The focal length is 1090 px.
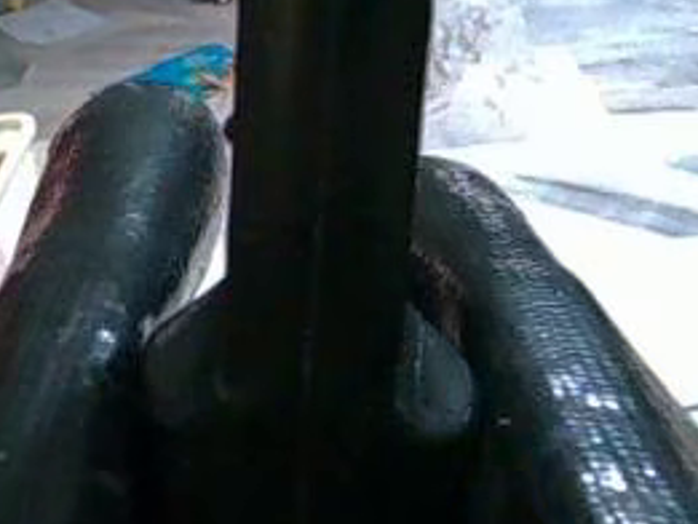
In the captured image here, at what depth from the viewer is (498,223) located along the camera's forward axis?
3.17 inches

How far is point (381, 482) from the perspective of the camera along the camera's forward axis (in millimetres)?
62

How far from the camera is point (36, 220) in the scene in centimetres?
7.9

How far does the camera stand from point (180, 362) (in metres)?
0.063

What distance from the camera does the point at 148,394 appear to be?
0.063m

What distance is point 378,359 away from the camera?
0.060m

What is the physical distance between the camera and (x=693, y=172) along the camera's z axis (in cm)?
157.9

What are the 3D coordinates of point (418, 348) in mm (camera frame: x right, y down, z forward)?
(4, 5, 64)

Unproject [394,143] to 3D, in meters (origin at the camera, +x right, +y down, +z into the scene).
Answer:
(0.002, -0.006, 0.058)

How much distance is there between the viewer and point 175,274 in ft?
0.242

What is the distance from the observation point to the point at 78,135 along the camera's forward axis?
91 mm
